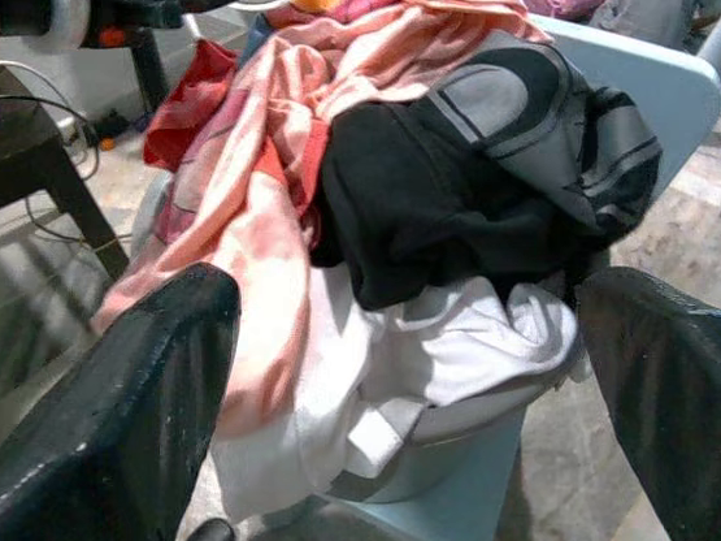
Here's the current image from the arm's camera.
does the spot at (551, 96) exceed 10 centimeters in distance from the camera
yes
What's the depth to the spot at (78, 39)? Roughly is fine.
Around 26 centimeters.
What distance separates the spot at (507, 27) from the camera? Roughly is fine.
I'd estimate 30 centimeters.
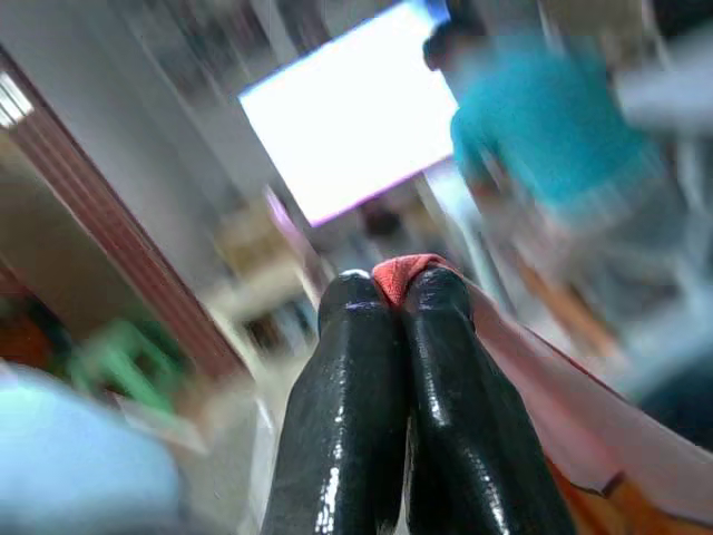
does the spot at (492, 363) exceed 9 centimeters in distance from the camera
no
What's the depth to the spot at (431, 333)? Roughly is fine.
Around 7 centimeters.
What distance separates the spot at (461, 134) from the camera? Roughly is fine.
I'd estimate 105 centimeters.
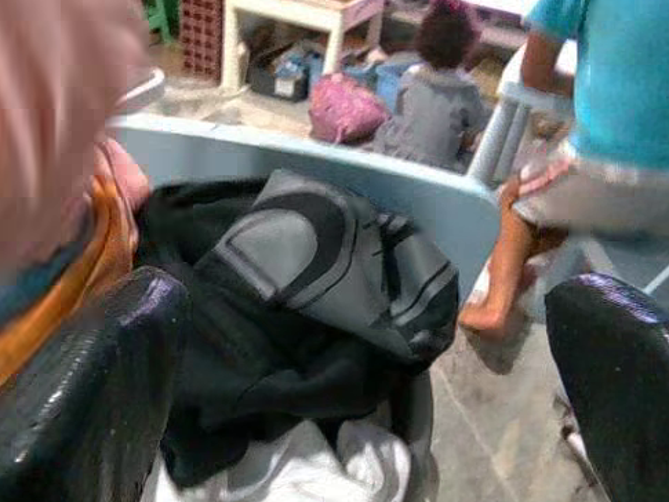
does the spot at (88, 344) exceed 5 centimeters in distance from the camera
yes
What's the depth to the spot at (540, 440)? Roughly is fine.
Around 106 centimeters.
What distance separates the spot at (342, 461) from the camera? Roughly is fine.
I'd estimate 27 centimeters.
